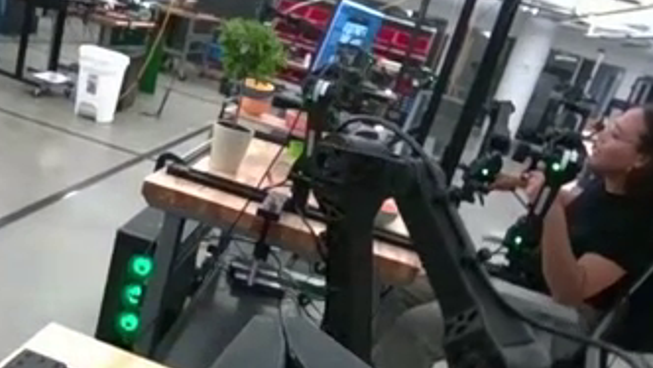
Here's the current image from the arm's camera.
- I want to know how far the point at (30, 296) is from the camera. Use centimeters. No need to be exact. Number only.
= 249
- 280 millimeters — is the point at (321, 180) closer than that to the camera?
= nope
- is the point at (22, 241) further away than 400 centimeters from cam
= nope
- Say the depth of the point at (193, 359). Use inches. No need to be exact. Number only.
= 89
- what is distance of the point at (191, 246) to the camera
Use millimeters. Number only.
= 2279
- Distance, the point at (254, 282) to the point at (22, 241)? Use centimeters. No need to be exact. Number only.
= 120
